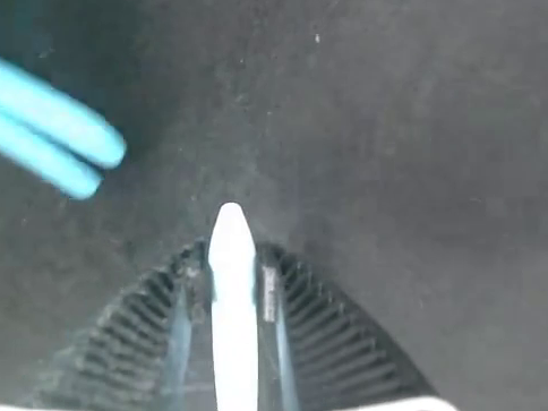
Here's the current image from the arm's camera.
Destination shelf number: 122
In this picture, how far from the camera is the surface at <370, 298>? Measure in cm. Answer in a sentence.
Along the camera's viewing axis, the surface at <370, 298> is 16.2 centimetres out.

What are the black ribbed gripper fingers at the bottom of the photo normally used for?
They are normally used for gripping and holding objects.

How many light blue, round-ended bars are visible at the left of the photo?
There are two light blue bars.

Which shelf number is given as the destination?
The destination is shelf number 122.

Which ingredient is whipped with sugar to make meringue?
Egg whites.

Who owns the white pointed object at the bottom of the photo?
Can't tell from the photo.

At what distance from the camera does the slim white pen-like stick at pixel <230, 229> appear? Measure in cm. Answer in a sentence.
From where the picture was taken, the slim white pen-like stick at pixel <230, 229> is about 12.1 centimetres away.

